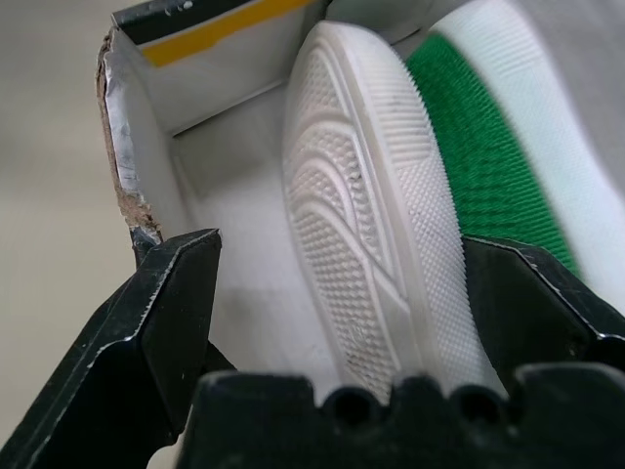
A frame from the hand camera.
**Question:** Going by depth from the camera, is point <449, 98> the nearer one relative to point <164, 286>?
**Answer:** No

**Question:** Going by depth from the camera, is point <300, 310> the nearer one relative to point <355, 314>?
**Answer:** No

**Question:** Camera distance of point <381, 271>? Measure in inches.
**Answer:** About 3.3 inches.

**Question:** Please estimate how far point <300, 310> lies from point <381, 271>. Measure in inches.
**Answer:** ~2.0 inches

